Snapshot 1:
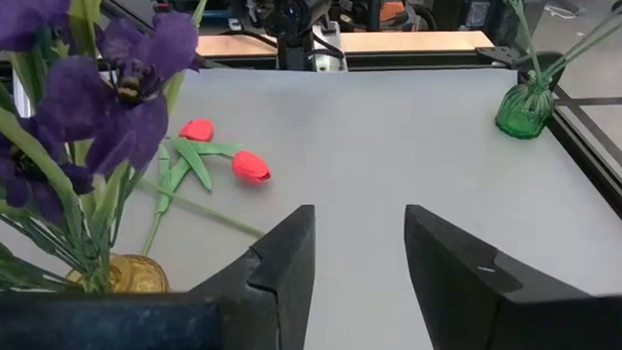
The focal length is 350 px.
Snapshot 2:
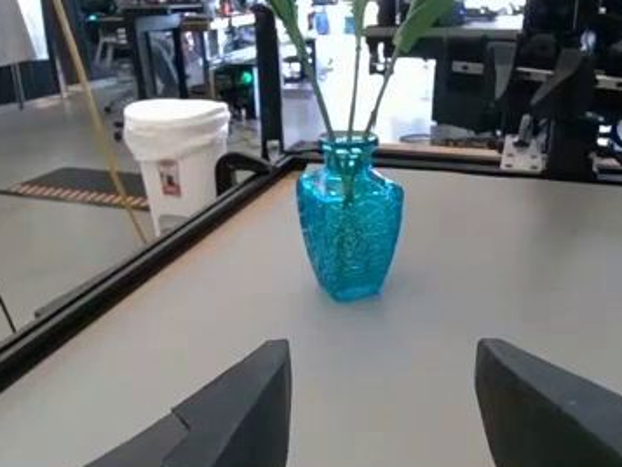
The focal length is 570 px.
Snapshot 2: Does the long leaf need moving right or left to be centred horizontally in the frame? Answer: Left
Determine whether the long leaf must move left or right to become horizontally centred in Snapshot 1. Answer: Right
